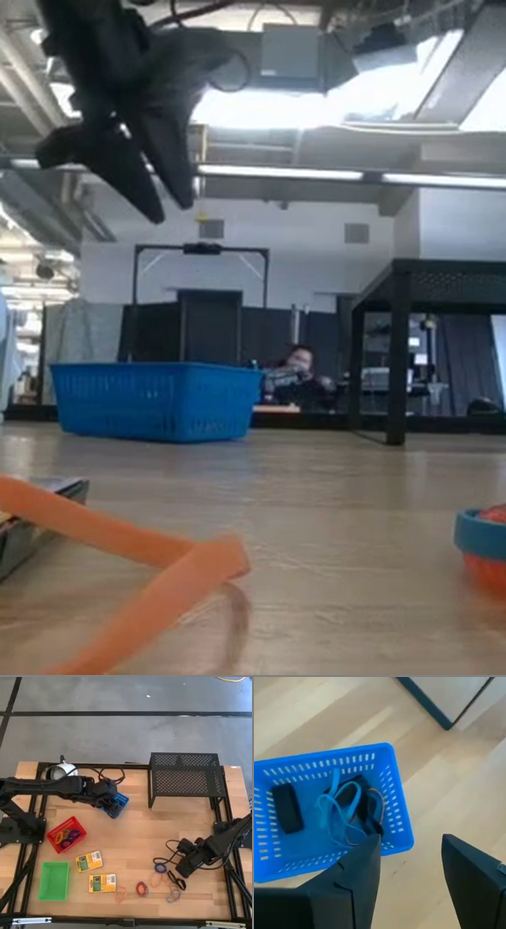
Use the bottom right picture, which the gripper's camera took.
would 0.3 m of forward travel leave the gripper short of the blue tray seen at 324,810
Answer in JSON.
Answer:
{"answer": false}
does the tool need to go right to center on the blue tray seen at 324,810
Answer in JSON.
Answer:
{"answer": false}
